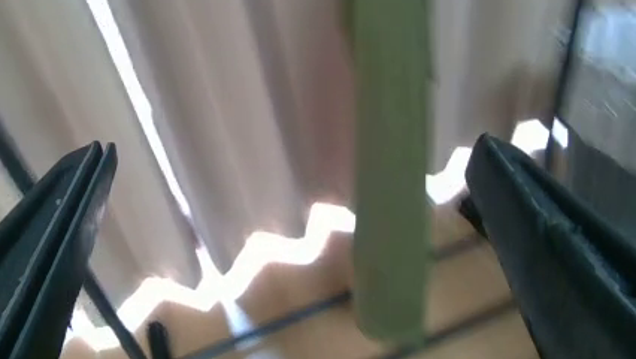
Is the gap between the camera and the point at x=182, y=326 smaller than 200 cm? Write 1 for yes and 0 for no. 1
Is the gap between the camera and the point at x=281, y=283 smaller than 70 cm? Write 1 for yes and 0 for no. 0
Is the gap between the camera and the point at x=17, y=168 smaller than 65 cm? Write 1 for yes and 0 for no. 1
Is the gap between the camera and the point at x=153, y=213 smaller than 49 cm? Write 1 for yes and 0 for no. 0
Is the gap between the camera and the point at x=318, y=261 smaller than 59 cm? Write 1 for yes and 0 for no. 0
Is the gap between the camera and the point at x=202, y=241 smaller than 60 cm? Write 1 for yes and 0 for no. 0
